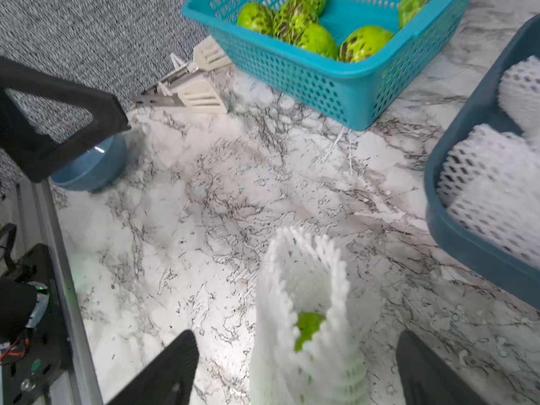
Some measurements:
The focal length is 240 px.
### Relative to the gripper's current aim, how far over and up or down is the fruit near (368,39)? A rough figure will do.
7 cm right, 12 cm up

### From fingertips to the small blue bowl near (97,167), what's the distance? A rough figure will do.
~42 cm

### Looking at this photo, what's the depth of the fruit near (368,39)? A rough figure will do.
~26 cm

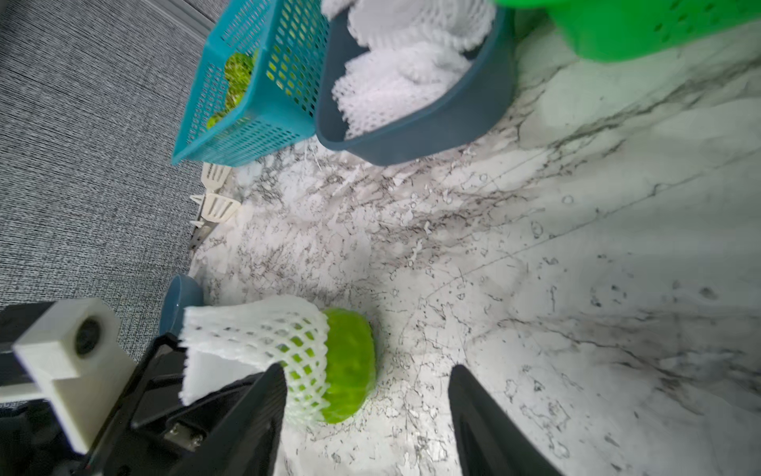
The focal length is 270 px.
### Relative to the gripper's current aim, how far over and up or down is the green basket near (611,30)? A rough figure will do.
12 cm right, 11 cm up

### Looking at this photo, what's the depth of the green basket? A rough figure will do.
~13 cm

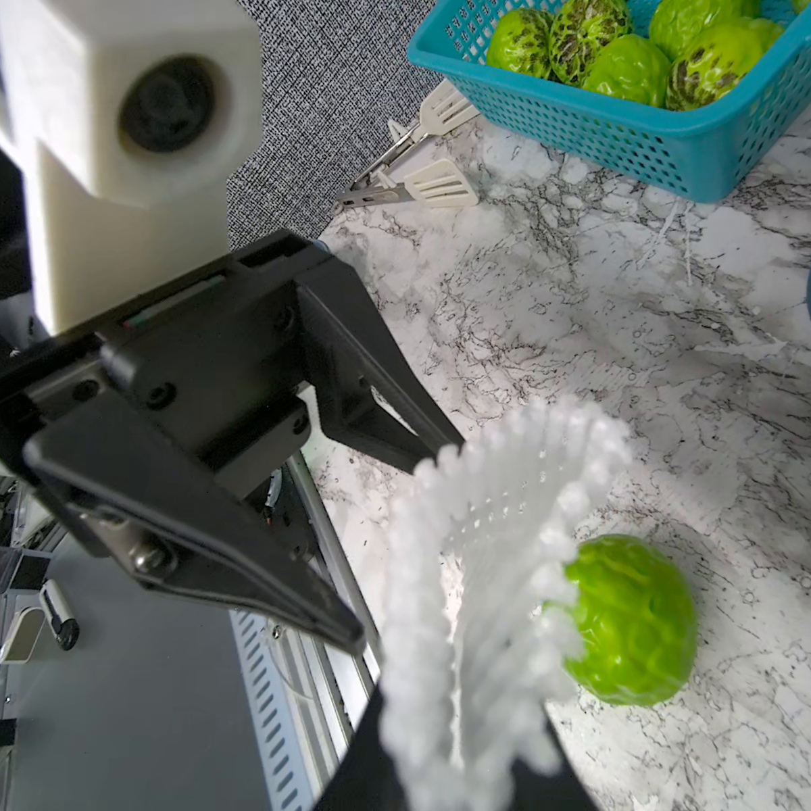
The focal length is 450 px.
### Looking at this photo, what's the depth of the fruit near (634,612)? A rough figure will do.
~21 cm

